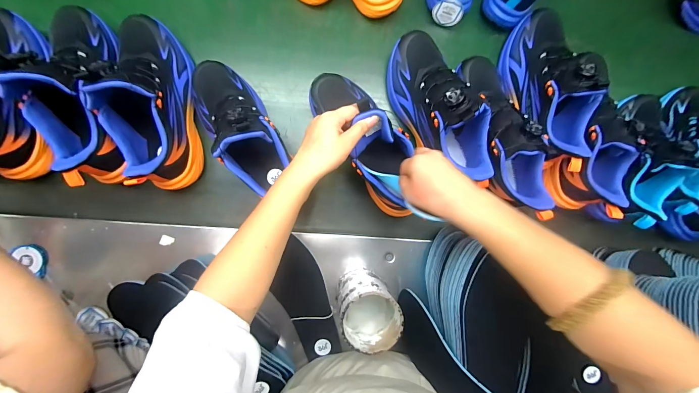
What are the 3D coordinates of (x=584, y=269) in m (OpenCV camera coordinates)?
(0.181, 0.057, 0.226)

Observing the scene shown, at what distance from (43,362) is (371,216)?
1.386ft

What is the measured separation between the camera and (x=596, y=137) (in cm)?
43.4

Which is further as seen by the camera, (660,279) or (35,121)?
(660,279)

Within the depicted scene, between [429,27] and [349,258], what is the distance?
45.2cm

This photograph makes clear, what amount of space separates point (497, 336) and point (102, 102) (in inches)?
23.04

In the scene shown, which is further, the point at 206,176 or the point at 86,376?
the point at 206,176

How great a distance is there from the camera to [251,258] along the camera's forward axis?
0.304 m

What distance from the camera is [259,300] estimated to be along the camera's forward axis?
12.63 inches

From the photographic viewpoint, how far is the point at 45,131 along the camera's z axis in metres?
0.392

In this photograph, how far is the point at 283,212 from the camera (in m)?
0.318

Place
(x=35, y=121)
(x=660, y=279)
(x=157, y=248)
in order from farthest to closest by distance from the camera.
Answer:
(x=157, y=248), (x=660, y=279), (x=35, y=121)

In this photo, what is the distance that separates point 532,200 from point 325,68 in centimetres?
39.8

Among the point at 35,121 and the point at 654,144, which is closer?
the point at 35,121

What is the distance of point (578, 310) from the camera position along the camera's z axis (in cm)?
21.9

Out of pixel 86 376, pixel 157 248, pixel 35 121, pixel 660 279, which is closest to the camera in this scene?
pixel 86 376

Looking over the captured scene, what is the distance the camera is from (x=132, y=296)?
45.0 cm

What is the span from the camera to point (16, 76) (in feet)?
1.093

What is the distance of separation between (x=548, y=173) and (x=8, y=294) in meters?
0.757

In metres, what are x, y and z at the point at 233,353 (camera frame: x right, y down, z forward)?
(-0.106, 0.143, 0.268)

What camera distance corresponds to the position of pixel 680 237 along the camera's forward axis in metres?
0.527

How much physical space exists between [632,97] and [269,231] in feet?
2.161

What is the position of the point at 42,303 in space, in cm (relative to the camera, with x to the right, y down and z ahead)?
(-33.4, 11.7, 31.9)
